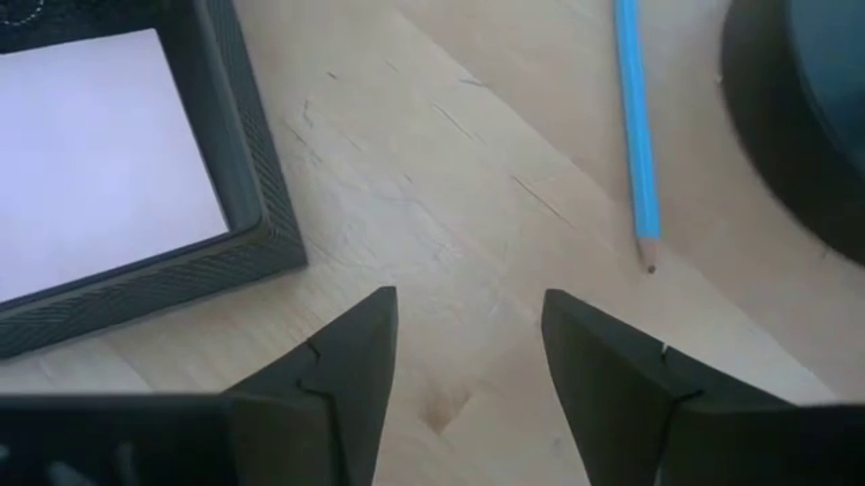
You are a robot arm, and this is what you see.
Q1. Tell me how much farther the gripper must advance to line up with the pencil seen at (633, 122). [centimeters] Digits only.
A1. 6.8

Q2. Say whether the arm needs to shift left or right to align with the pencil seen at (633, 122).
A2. right

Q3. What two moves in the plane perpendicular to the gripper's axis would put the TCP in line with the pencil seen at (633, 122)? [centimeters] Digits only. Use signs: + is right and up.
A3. 6.1, 4.2

